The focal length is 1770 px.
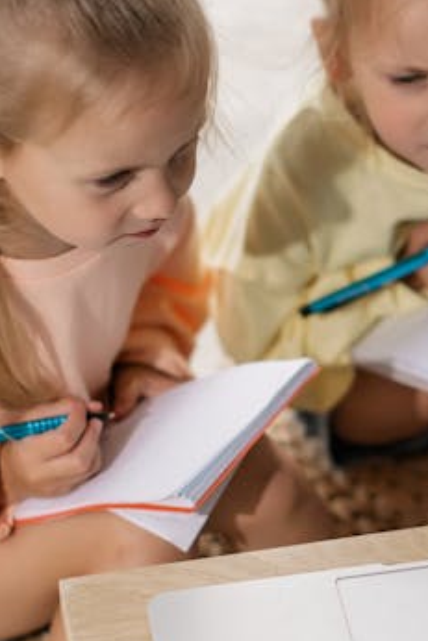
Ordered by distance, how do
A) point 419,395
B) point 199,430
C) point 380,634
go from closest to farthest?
point 380,634
point 199,430
point 419,395

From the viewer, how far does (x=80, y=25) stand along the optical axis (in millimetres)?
1113

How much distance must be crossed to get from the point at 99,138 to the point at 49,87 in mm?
45

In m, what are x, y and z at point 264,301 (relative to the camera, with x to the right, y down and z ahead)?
(0.04, -0.02, 1.46)

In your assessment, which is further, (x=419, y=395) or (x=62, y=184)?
(x=419, y=395)

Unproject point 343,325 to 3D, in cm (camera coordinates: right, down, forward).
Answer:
(11, 0, 148)

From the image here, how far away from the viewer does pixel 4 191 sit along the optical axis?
1227mm

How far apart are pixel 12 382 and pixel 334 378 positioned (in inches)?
13.0

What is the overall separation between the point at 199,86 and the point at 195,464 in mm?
255

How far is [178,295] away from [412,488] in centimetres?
31

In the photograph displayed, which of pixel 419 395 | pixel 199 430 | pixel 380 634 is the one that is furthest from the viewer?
pixel 419 395

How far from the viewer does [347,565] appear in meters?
1.09

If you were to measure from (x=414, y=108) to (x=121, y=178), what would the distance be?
286mm

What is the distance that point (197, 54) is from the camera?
3.79ft

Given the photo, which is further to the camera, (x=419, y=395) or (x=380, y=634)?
(x=419, y=395)

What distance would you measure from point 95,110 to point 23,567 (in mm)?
356

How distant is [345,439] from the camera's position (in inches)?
62.2

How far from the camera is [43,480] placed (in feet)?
4.14

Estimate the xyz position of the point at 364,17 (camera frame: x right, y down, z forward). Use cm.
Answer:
(11, -23, 134)

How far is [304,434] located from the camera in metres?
1.62

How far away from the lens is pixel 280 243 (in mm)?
1459

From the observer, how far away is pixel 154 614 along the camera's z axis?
105 cm

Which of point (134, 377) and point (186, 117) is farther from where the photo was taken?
point (134, 377)
